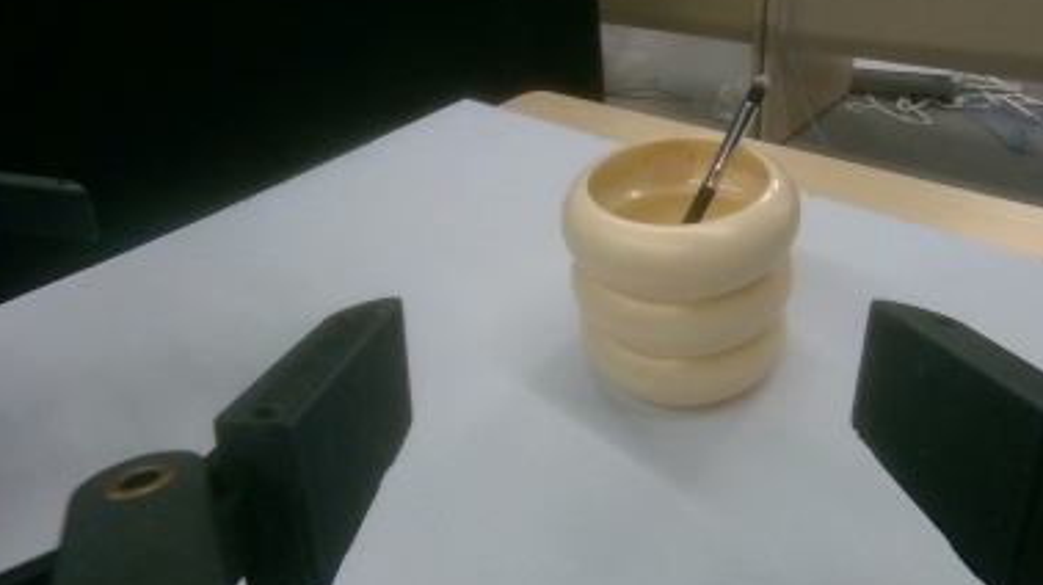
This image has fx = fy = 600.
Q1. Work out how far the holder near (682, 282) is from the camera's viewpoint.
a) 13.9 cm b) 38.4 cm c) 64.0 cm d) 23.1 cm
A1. d) 23.1 cm

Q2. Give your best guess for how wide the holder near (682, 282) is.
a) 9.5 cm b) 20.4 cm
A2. a) 9.5 cm

